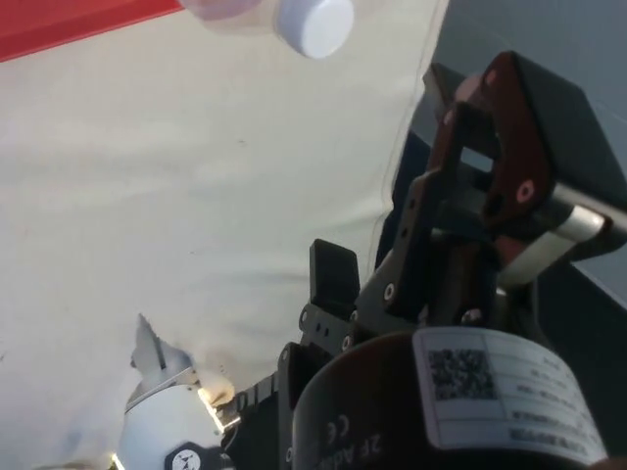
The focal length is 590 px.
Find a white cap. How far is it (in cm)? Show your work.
Location: (314, 26)
Edge pixels: (277, 29), (351, 29)
Span in the image = 351 - 277 = 74 px
Physical span: about 3.3 cm
Depth = focal length * physical span / span in the image = 590 * 3.3 / 74 = 26.3 cm
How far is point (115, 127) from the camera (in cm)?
51.7
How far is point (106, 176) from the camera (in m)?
0.548
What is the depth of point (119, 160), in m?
0.543
